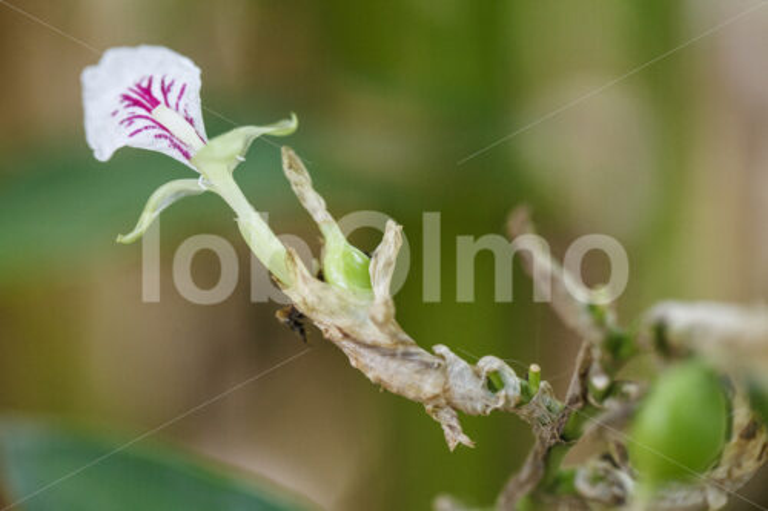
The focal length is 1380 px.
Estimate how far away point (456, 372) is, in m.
0.17
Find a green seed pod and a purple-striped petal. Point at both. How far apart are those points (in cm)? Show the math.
Green seed pod: at (679, 425), depth ≈ 15.4 cm
Purple-striped petal: at (143, 103), depth ≈ 18.8 cm
Difference across the image ≈ 7.7 cm
Depth difference = 18.8 − 15.4 = 3.4 cm
Total distance = √(difference across the image² + depth difference²) = √(7.7² + 3.4²) = 8.4 cm
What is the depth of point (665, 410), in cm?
15.4
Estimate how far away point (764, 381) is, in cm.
15.4
